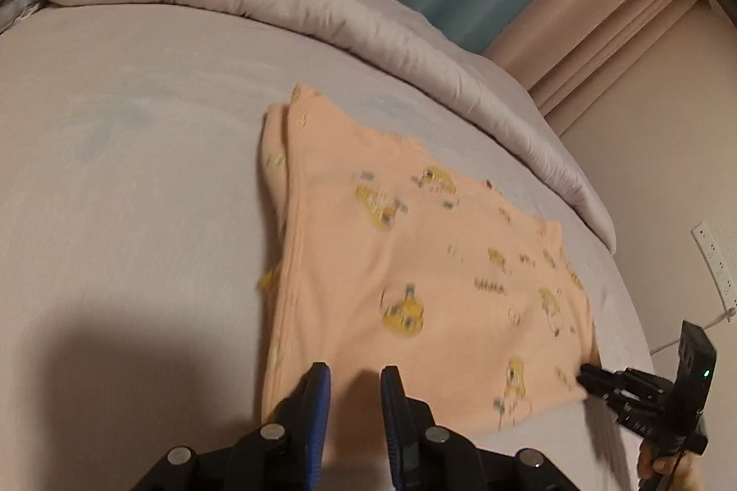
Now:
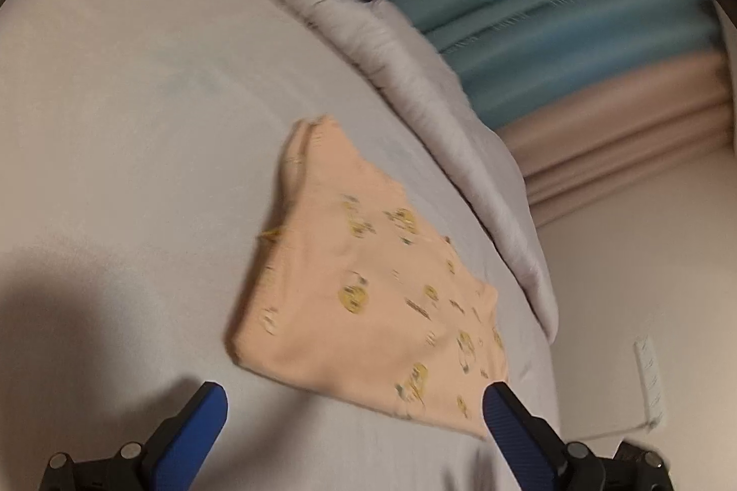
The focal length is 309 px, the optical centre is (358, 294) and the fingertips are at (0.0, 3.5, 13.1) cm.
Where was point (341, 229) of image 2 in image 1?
[363, 228]
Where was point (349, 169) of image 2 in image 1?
[349, 142]
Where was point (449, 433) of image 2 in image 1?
[558, 411]
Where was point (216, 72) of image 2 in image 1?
[144, 102]
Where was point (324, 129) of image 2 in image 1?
[303, 104]
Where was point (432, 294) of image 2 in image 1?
[497, 259]
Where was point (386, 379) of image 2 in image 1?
[482, 401]
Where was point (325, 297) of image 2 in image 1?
[365, 337]
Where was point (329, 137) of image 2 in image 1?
[312, 112]
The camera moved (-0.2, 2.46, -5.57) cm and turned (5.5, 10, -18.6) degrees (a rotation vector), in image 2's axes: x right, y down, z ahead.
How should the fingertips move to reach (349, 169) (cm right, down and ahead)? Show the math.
Same point in image 1: (349, 142)
Lens distortion: too large to triangulate
Estimated depth ≈ 27.1 cm
Right of the camera ≈ -0.9 cm
Down from the camera ≈ -11.7 cm
Offset = (right, down, depth) - fingertips = (-0.9, -11.7, 27.1) - (0.0, 3.5, 13.1) = (-0.9, -15.2, 14.0) cm
Between the fingers? no
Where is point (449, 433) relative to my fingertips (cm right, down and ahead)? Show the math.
Same point in image 1: (558, 411)
Lens distortion: too large to triangulate
Estimated depth ≈ 24.9 cm
Right of the camera ≈ 8.1 cm
Down from the camera ≈ 12.5 cm
Offset = (right, down, depth) - fingertips = (8.1, 12.5, 24.9) - (0.0, 3.5, 13.1) = (8.1, 9.0, 11.8) cm
Between the fingers? no
